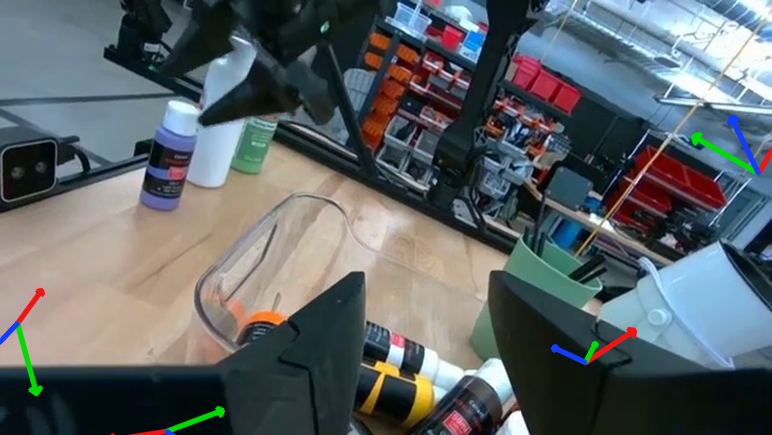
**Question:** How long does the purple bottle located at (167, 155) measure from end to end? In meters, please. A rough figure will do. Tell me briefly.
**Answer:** 0.10 m end to end.

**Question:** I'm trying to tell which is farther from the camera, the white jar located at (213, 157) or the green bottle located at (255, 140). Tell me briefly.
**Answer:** The green bottle.

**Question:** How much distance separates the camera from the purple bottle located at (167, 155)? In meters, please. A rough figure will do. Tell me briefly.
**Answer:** 0.34 m, roughly.

